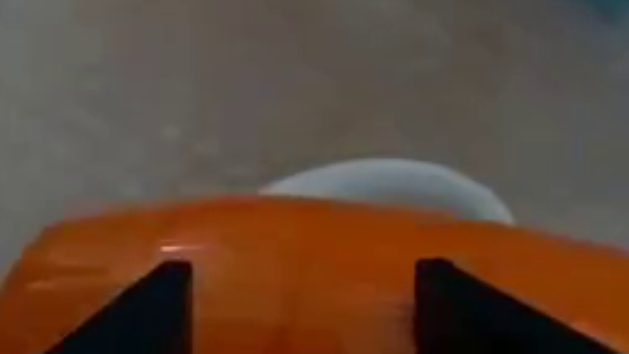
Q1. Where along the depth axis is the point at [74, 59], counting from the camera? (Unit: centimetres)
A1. 24.0 centimetres

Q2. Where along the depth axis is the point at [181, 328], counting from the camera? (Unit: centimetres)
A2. 8.9 centimetres

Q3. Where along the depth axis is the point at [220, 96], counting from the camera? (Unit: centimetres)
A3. 24.1 centimetres

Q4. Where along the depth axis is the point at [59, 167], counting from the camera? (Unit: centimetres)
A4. 21.0 centimetres

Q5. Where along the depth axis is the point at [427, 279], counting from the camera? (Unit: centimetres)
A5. 10.3 centimetres

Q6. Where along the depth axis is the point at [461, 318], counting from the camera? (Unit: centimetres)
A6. 9.1 centimetres

